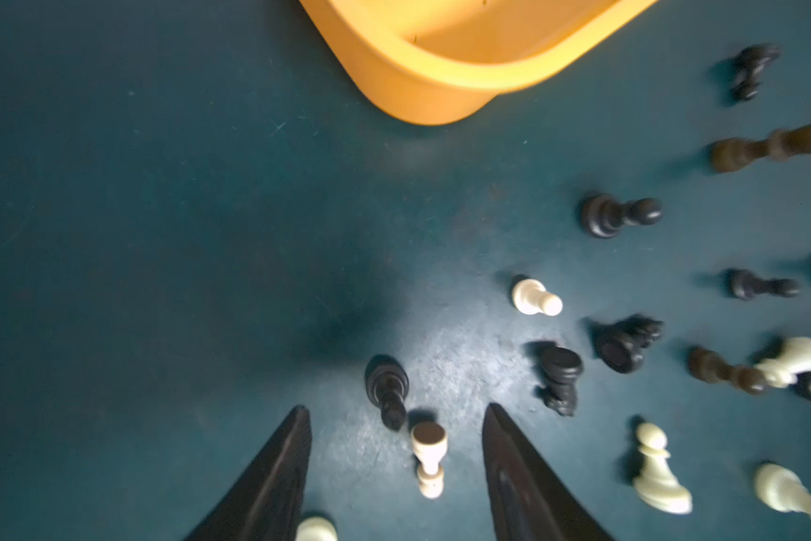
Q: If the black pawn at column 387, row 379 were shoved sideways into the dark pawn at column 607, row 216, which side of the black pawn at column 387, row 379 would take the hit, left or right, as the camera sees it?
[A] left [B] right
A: B
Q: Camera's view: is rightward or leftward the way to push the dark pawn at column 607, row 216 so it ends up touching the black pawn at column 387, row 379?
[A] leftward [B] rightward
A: A
